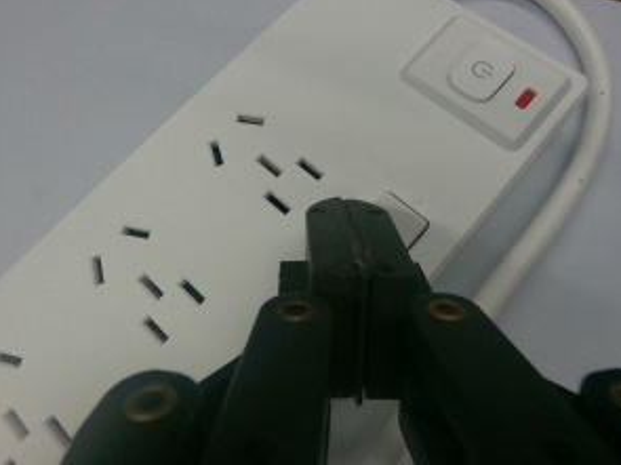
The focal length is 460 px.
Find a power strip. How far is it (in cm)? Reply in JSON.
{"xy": [386, 104], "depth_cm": 12.7}
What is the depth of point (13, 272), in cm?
12.3
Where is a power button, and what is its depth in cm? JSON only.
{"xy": [481, 72], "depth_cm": 12.4}
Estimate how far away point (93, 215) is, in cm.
12.6
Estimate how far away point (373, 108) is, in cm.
12.6
